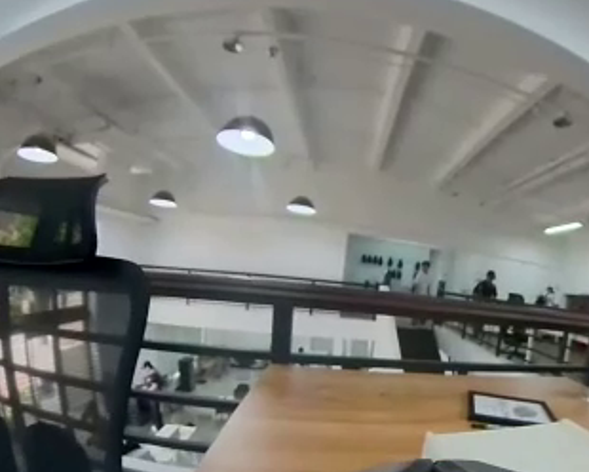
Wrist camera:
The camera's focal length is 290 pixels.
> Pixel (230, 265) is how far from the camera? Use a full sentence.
In this image, the depth of pixel (230, 265) is roughly 670.1 cm.
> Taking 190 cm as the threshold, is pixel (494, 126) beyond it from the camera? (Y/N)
Y
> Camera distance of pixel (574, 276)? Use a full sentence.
Pixel (574, 276) is at a depth of 403.5 cm.
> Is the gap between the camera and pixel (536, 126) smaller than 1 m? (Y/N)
N
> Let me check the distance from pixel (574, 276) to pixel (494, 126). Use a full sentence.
The actual distance between pixel (574, 276) and pixel (494, 126) is close to 386.8 cm.
